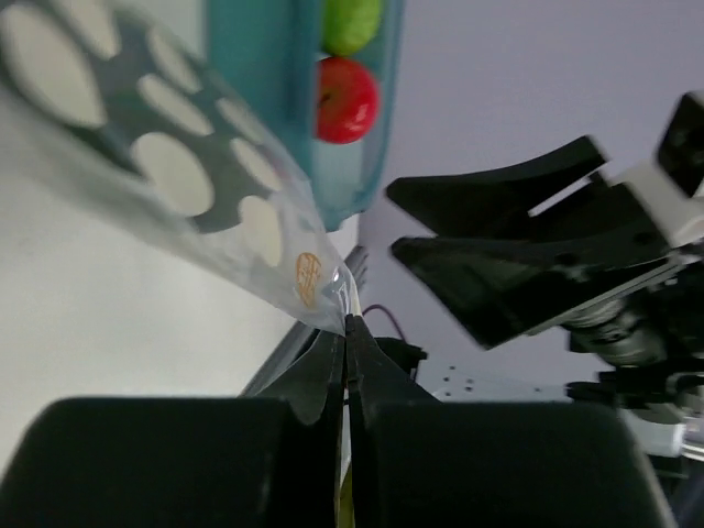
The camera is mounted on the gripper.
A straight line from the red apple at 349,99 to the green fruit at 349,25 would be 6.0 centimetres long.
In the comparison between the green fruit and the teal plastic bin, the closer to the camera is the teal plastic bin.
